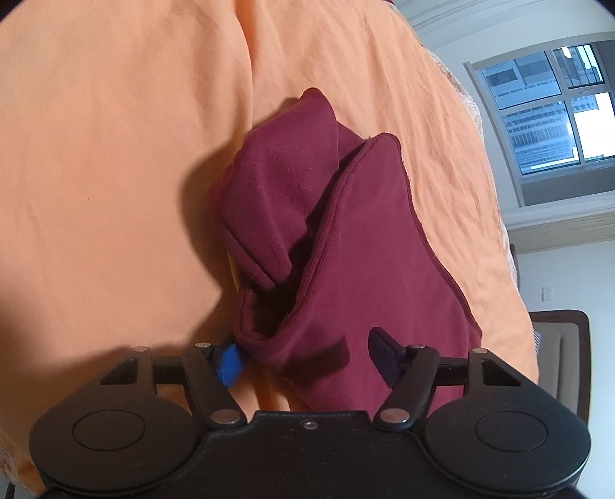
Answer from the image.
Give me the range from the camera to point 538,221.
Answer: 6.8 ft
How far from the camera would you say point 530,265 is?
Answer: 7.4 ft
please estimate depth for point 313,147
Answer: 0.6 ft
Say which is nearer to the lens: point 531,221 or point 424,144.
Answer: point 424,144
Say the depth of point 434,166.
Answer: 1.4 ft
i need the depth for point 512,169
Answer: 6.9 ft
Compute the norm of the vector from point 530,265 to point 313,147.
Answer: 9.8 ft
